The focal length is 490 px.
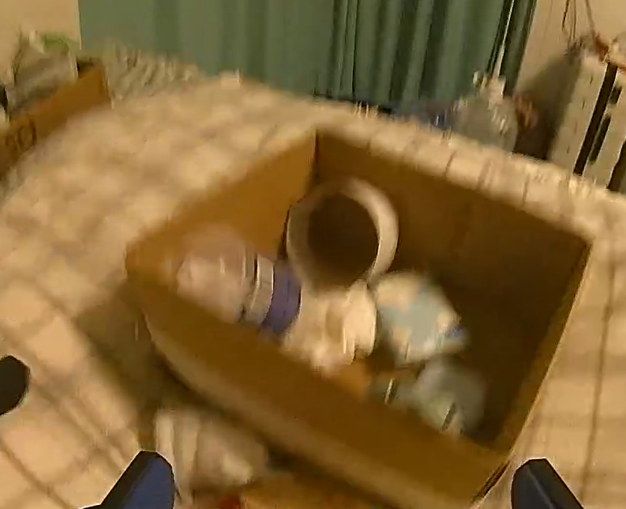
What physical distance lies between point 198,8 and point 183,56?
158 mm

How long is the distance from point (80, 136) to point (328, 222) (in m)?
0.281

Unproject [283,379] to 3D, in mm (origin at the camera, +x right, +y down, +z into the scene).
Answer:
(-13, 55, 211)

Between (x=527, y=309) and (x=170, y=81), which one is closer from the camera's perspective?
(x=527, y=309)

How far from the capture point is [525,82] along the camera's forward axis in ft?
6.796

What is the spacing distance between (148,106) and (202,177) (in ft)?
0.509

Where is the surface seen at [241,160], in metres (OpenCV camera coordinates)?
(-0.071, -0.094, 0.473)

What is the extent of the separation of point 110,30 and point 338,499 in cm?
115.8

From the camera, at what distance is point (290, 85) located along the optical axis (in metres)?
2.068

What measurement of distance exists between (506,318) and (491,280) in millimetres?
32

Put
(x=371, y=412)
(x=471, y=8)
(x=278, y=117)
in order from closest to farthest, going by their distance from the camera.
(x=371, y=412) < (x=278, y=117) < (x=471, y=8)

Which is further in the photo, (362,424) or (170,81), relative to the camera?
(170,81)

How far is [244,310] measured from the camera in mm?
260

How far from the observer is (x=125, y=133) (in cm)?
45.3

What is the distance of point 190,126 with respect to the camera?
0.489 m

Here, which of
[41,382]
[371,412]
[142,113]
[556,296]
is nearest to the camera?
[371,412]

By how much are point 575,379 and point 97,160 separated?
1.448ft

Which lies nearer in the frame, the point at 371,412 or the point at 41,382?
the point at 371,412

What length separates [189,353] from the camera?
253mm

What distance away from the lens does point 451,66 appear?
2.191 metres

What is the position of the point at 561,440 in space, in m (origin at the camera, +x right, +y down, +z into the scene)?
(0.160, 0.116, 0.266)

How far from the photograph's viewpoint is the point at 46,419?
0.766 ft

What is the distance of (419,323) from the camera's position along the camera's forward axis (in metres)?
0.324
